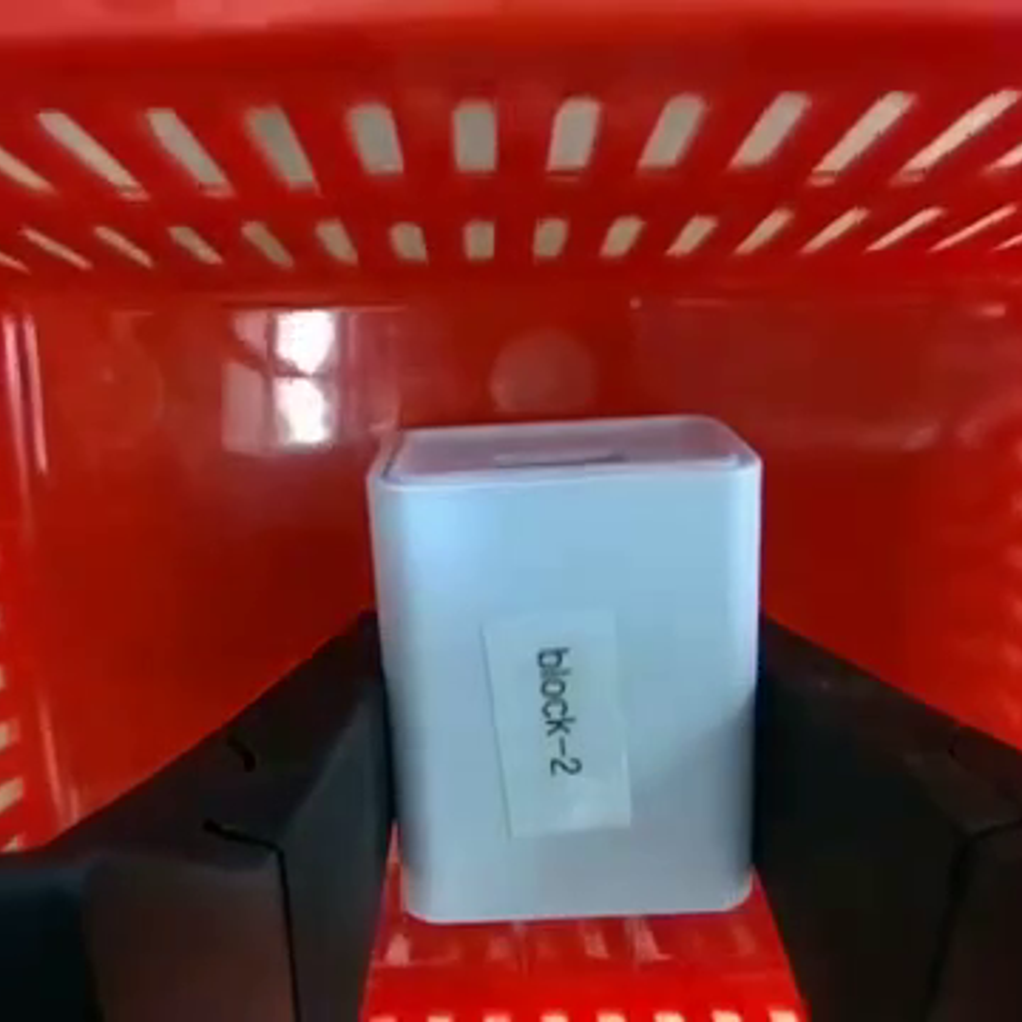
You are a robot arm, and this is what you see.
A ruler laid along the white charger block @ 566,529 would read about 5 centimetres.
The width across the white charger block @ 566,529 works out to 4 centimetres.
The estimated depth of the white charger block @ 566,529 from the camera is 8 centimetres.
